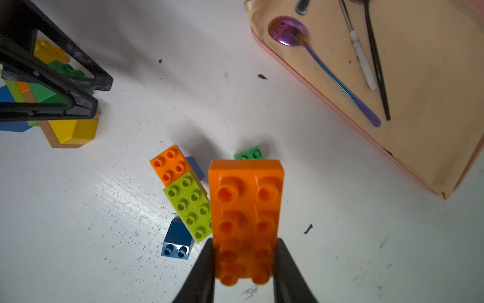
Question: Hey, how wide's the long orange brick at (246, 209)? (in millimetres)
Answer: Roughly 31 mm.

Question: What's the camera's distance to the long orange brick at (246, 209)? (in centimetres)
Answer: Roughly 8 cm.

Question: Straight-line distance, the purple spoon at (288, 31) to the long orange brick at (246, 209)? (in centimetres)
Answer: Roughly 24 cm.

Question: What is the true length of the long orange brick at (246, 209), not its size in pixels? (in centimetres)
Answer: Roughly 6 cm.

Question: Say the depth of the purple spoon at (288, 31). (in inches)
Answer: Roughly 9 in.

